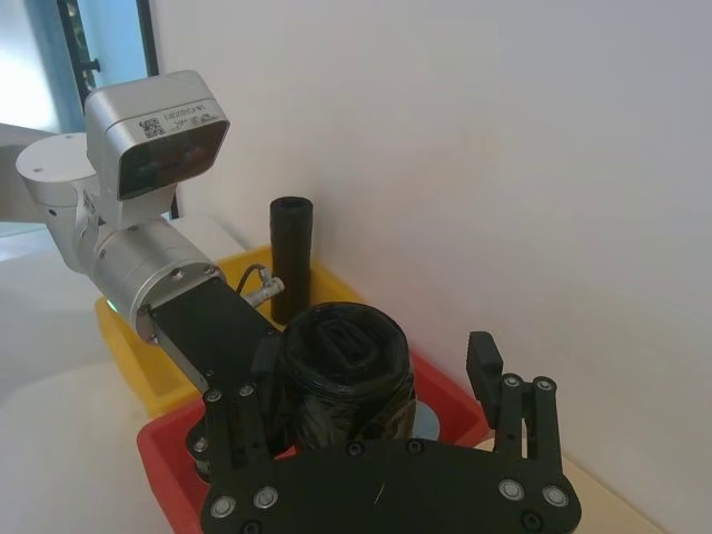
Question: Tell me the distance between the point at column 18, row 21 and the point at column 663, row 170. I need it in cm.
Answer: 189 cm.

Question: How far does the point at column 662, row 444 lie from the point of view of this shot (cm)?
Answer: 28 cm.

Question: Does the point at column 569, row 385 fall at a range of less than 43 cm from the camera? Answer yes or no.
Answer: Yes.

